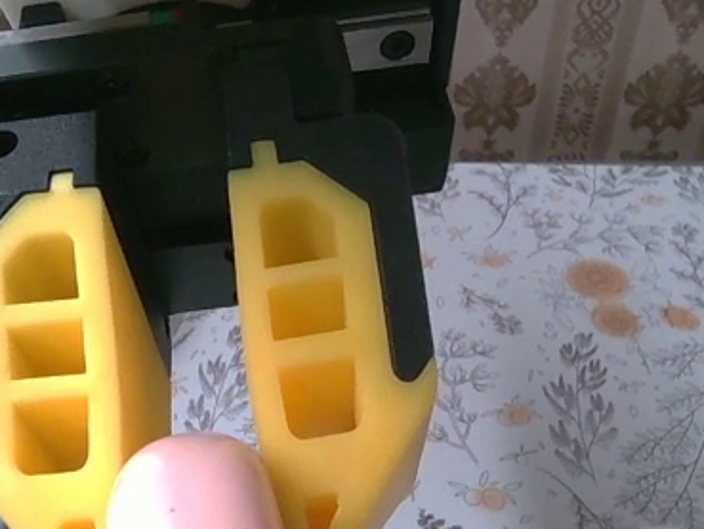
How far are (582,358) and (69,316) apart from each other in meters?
0.40

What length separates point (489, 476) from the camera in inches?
15.34

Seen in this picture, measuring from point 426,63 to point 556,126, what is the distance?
592mm

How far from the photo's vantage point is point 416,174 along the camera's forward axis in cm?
15.1

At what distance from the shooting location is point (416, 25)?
13.1 cm

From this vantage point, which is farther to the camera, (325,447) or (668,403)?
(668,403)

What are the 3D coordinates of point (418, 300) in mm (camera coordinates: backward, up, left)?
(-103, -5, -9)

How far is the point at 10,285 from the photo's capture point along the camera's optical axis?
100 millimetres

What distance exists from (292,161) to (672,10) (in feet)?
2.02

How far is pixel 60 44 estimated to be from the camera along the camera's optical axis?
4.76 inches

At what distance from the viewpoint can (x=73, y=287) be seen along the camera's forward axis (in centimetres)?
10.9

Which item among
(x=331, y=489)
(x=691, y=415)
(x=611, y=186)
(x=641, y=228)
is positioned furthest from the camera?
(x=611, y=186)

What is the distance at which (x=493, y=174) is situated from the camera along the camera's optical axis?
617mm

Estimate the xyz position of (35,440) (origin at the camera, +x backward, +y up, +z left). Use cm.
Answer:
(-9.7, -2.4, 4.4)

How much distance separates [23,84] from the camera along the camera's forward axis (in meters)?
0.12

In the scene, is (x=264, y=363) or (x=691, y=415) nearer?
(x=264, y=363)

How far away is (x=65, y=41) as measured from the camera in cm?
12.2

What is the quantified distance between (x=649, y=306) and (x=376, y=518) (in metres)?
0.44

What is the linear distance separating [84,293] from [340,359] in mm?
37

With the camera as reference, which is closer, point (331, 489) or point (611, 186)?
point (331, 489)

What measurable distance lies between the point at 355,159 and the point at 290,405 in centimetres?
3.6

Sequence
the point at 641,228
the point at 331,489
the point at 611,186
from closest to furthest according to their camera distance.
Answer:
the point at 331,489
the point at 641,228
the point at 611,186

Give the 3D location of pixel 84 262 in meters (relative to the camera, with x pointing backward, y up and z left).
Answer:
(-0.101, 0.000, 0.037)
